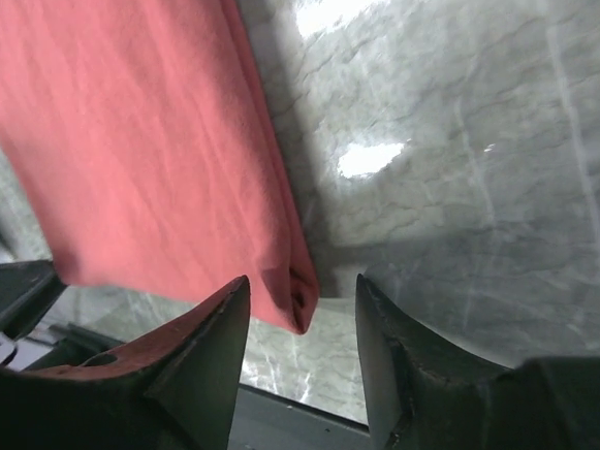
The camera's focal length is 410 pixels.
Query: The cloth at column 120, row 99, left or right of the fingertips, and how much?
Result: 73 millimeters to the left
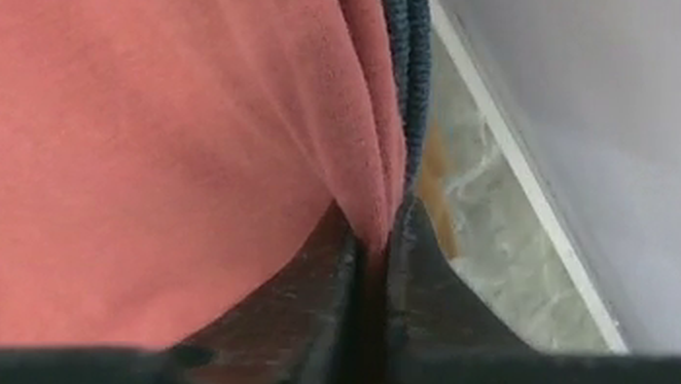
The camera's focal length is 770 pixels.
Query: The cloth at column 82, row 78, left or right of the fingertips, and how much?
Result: 69 millimeters to the left
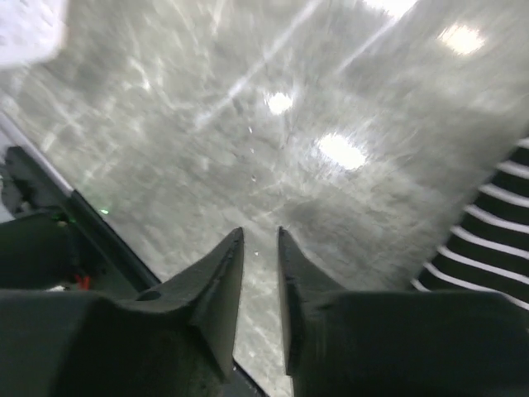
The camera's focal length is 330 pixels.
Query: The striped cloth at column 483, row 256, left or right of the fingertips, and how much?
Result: 94 millimeters to the right
